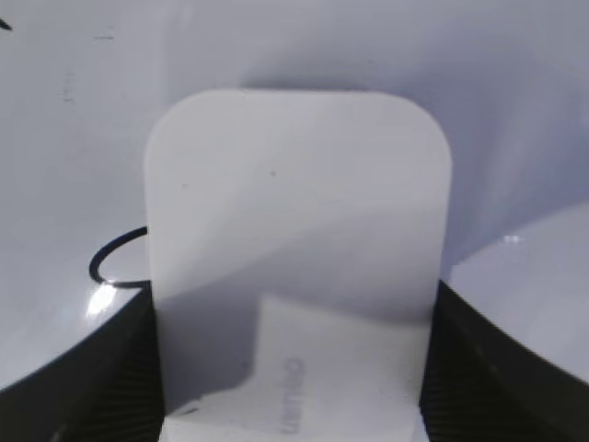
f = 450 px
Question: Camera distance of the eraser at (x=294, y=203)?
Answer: The eraser at (x=294, y=203) appears at a camera distance of 3.7 inches.

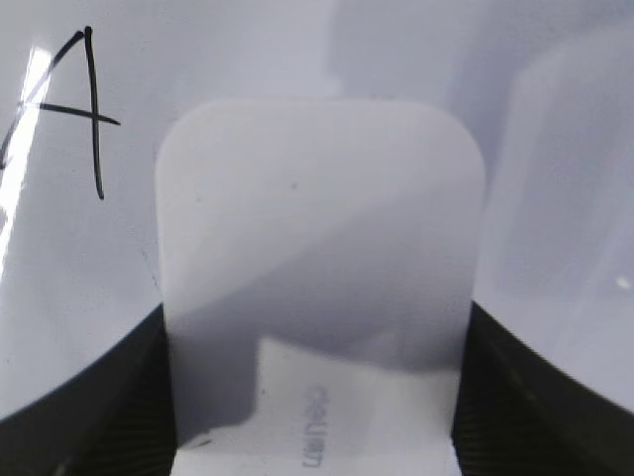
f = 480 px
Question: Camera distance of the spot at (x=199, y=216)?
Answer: The spot at (x=199, y=216) appears at a camera distance of 3.7 inches.

